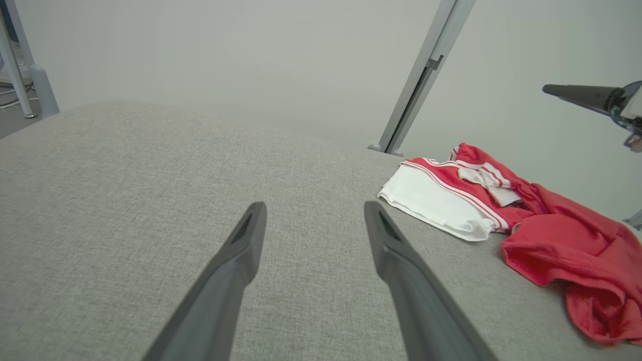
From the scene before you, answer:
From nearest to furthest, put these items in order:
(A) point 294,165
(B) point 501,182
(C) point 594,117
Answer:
(A) point 294,165, (B) point 501,182, (C) point 594,117

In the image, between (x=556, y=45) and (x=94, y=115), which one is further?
(x=556, y=45)

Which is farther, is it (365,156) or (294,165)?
(365,156)

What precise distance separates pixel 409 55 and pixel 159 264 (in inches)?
25.52

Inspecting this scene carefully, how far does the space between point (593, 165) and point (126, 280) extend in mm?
1143

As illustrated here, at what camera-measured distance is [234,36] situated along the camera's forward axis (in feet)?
1.854

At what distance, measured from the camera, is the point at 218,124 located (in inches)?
13.50

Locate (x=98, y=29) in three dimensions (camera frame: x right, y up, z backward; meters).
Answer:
(-0.533, 0.387, -0.556)

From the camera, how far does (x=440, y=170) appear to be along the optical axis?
370 millimetres

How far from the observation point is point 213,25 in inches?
21.74

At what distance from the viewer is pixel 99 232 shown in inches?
6.57

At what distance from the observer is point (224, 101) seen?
66.3 centimetres

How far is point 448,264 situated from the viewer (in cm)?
21.8

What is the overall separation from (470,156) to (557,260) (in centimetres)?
26.4

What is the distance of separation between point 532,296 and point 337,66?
22.77 inches

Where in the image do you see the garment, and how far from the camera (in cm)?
[551,240], 23.1 cm

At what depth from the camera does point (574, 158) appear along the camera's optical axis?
72.2 cm

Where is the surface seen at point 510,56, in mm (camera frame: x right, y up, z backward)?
(454, 323, -573)
